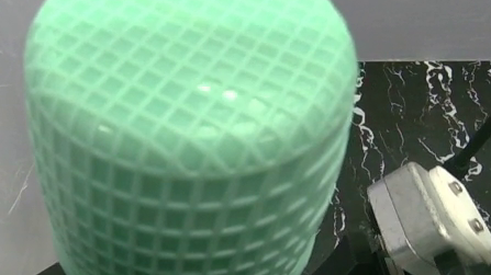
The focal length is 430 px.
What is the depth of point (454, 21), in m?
0.642
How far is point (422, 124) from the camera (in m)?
0.647
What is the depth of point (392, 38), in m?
0.682
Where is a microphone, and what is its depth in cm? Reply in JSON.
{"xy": [191, 67], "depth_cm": 5.4}
